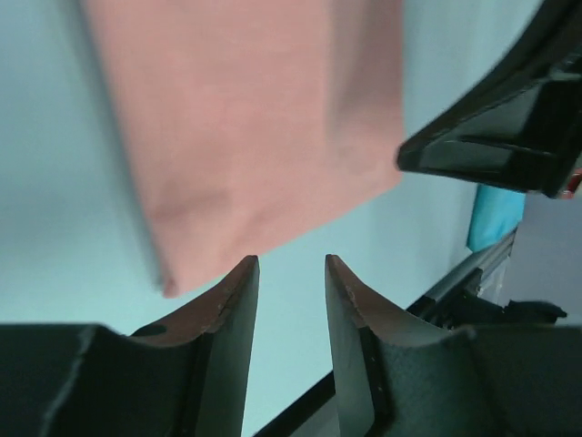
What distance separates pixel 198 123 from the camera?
170mm

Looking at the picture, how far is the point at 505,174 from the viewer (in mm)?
205

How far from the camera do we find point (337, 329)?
0.363ft

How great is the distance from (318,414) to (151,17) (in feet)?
1.17

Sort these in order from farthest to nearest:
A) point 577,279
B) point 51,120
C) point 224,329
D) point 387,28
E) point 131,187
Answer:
point 577,279 > point 387,28 > point 131,187 > point 51,120 > point 224,329

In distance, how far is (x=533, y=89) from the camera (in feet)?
0.58

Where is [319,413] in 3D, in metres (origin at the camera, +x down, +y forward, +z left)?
(0.198, 0.351, -0.027)

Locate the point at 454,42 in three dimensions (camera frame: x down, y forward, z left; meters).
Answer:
(-0.174, 0.349, -0.162)

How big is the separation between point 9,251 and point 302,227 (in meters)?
0.16

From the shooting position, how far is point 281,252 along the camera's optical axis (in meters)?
0.25

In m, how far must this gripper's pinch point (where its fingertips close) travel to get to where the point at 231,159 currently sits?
0.07

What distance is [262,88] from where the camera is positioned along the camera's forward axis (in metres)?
0.19

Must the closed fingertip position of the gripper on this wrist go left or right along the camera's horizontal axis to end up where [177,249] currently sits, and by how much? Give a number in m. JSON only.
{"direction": "left", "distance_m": 0.057}

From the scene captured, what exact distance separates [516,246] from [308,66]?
0.76 metres

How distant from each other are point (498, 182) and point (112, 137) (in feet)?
0.68

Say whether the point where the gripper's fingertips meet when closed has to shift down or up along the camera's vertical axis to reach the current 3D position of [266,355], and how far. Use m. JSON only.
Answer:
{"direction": "down", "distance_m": 0.088}

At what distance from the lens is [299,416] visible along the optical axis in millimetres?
330

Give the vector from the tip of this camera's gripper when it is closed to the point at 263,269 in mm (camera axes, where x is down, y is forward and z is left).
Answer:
(18, 92, 18)

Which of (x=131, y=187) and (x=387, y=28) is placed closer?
(x=131, y=187)

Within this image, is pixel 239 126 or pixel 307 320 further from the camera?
pixel 307 320

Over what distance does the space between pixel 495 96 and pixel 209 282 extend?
183 millimetres

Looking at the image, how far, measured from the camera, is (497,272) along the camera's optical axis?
0.73 meters

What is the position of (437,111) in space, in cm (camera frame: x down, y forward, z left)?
(-10.8, 36.0, -14.9)

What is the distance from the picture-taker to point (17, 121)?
12.9cm

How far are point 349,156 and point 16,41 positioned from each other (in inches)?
7.76

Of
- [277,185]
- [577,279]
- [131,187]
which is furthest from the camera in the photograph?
[577,279]
